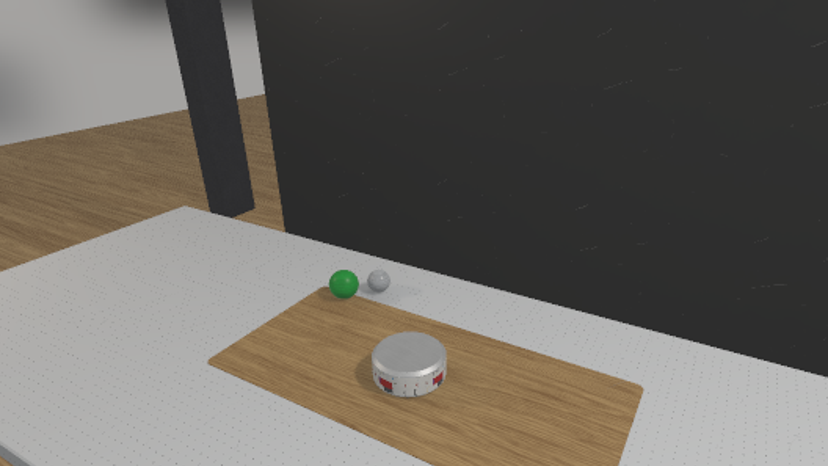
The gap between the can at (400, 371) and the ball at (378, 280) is 14.7 cm.
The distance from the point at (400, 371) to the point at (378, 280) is 22.6 cm.
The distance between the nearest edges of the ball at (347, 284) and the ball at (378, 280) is 1.4 cm.
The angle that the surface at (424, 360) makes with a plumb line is 89°.
